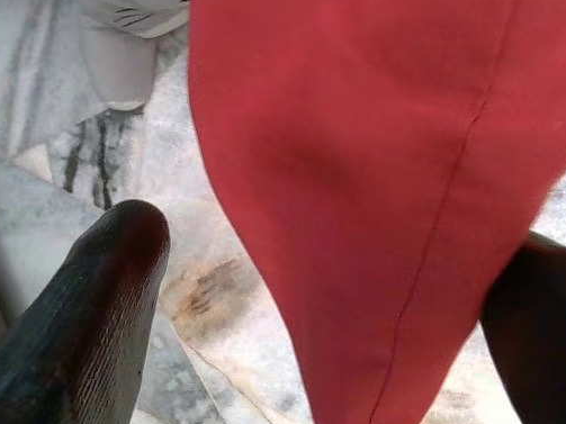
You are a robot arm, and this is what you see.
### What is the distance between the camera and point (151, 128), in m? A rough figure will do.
0.72 m

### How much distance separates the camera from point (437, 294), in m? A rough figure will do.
0.08 m

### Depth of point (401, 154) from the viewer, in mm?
68 mm

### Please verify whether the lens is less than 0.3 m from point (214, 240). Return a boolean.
false

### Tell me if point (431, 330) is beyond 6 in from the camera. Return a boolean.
false

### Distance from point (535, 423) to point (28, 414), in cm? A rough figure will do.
7 cm

